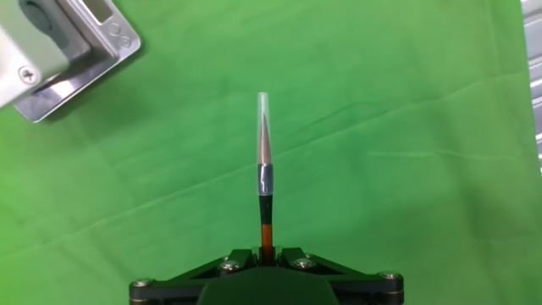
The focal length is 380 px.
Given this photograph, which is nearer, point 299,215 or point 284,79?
point 284,79

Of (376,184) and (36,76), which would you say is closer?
(36,76)

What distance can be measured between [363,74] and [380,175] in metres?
0.107

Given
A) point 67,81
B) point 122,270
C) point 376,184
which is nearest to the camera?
point 67,81

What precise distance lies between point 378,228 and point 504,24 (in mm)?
224

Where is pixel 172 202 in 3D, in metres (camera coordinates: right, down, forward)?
(-0.103, 0.054, 0.389)

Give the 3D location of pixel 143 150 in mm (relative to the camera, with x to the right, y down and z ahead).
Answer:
(-124, 1, 364)

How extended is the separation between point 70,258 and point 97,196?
0.088 meters

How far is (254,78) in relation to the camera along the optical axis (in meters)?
0.339

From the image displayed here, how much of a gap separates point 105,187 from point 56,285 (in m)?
0.146

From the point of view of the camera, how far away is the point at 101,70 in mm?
320

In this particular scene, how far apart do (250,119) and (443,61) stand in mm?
178

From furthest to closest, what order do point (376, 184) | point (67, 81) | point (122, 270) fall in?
point (122, 270) > point (376, 184) > point (67, 81)

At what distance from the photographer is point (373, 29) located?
0.324 metres

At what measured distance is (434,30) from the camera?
0.326 metres

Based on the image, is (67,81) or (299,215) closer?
(67,81)

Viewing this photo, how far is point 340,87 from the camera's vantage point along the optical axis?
1.130 feet

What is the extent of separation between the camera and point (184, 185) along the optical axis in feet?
1.251

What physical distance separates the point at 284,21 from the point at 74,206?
0.274 metres

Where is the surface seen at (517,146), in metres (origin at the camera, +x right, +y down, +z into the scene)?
(0.237, -0.003, 0.373)

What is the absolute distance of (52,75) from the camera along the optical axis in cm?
25.0

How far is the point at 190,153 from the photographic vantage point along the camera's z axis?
1.205 ft

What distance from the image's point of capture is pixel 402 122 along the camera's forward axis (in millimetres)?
360
